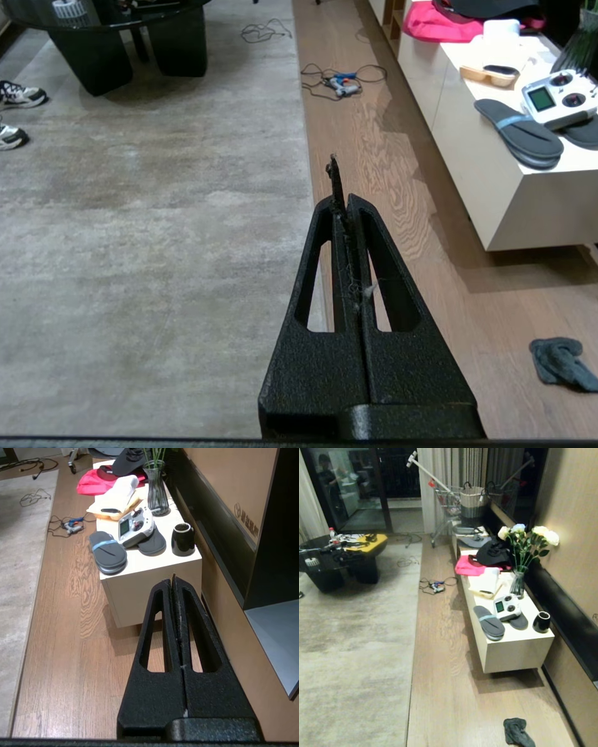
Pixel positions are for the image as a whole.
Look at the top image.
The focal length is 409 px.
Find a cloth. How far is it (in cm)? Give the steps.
Position in the image: (563, 363)
Edges: (563, 385), (573, 339)
Size in the image = sqrt((573 - 563)**2 + (385 - 339)**2) = 47 px
True size ~ 12.1 cm
Distance = focal length * true size / size in the image = 409 * 12.1 / 47 = 105.3 cm
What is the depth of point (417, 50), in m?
1.612
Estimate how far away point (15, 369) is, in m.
1.060
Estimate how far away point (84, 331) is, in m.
1.126
